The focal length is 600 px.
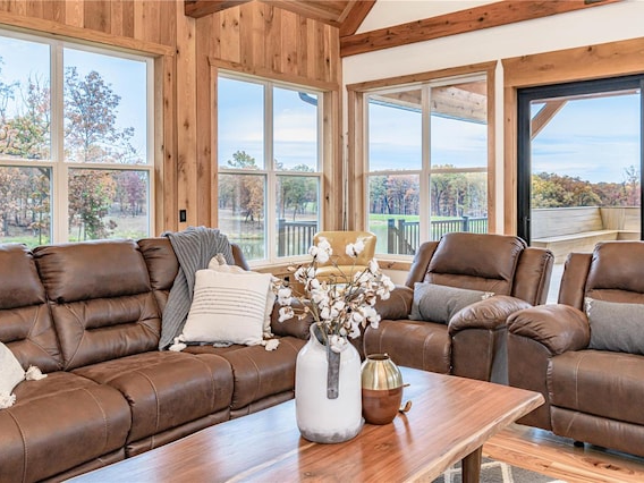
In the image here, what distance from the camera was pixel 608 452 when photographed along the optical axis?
297 centimetres

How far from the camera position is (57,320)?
9.96 ft

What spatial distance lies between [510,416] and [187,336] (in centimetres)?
181

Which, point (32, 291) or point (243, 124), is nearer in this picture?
point (32, 291)

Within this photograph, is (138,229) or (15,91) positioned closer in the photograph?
(15,91)

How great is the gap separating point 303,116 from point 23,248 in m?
3.57

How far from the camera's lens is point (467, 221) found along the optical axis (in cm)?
559

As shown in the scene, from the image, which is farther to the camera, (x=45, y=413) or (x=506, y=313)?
(x=506, y=313)

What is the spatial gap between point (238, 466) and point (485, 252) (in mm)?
2677

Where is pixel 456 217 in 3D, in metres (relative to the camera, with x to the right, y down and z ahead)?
(1.28, -0.23, 5.68)

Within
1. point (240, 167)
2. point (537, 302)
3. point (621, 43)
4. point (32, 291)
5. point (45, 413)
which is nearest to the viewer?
point (45, 413)

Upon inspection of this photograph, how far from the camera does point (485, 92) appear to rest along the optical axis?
5.36 metres

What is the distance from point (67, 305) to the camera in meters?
3.10

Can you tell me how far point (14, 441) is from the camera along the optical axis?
213cm

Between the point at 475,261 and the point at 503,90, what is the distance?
6.19ft

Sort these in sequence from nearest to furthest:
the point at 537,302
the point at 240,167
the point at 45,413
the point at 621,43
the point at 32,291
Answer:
the point at 45,413, the point at 32,291, the point at 537,302, the point at 621,43, the point at 240,167

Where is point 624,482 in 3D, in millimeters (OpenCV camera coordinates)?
(1346, 1073, 2641)

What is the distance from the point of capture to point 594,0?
4548mm

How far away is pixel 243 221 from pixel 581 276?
9.89ft

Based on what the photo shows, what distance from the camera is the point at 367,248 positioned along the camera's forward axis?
5350 mm

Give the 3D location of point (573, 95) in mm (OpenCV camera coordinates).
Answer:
(2072, -1202, 4900)

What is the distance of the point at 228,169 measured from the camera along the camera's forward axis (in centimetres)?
535

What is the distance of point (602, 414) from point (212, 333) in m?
2.00
